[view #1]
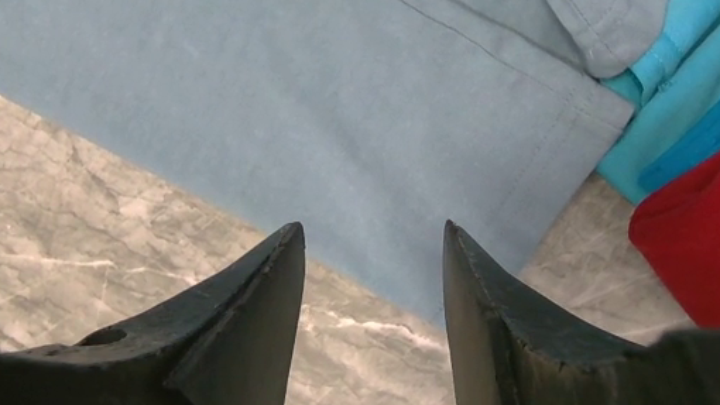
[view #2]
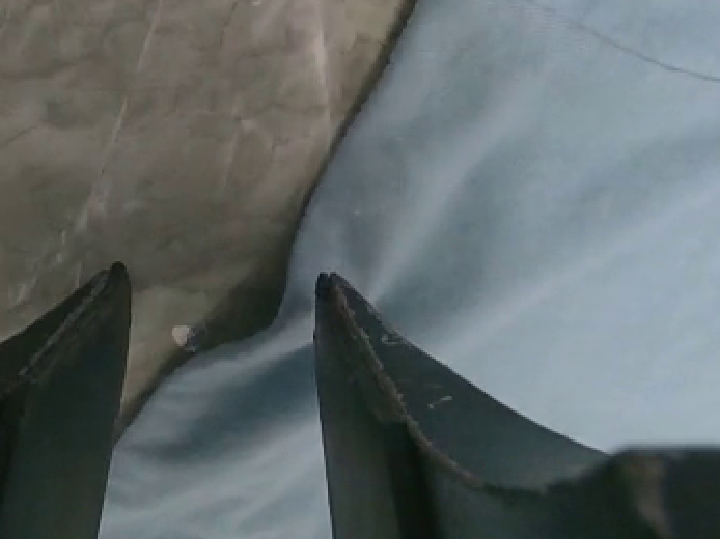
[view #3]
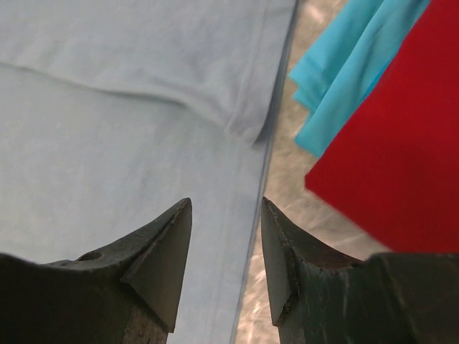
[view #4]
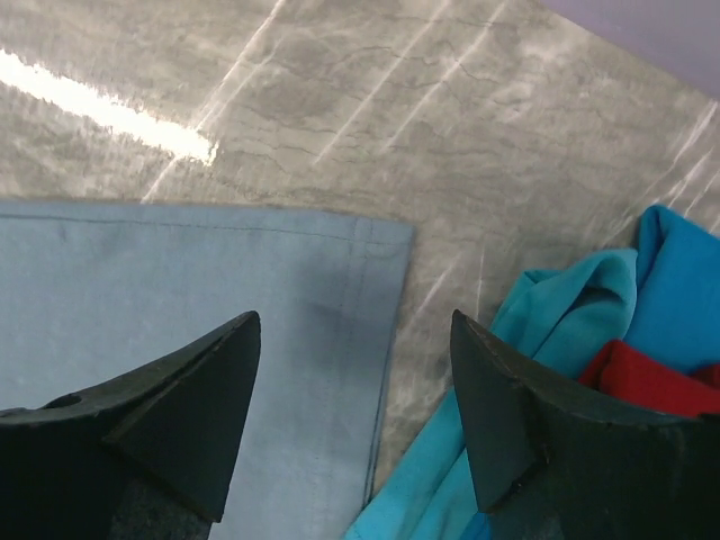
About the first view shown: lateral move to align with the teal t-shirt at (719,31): right: 12.2 centimetres
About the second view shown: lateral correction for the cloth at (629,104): right: 8.8 centimetres
